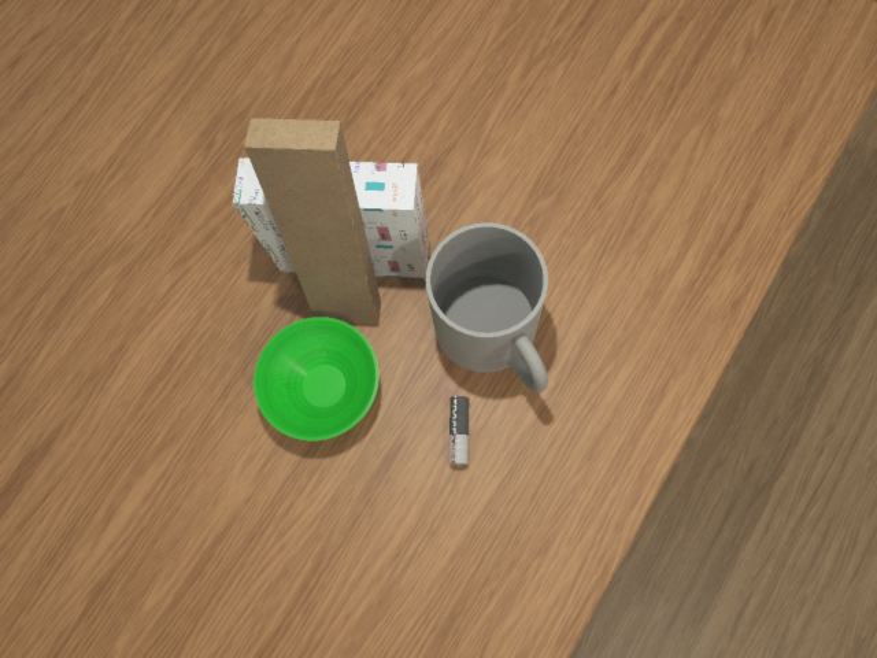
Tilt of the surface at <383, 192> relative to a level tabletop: 0 degrees
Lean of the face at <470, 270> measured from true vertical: 0 degrees
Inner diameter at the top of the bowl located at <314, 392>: 9 cm
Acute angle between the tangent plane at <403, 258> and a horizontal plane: 90 degrees
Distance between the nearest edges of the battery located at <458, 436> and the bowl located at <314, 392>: 6 cm
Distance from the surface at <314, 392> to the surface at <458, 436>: 12 cm
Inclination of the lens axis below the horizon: 73 degrees
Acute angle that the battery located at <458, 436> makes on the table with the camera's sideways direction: 88 degrees
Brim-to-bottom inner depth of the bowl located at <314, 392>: 3 cm
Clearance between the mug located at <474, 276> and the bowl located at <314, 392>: 5 cm
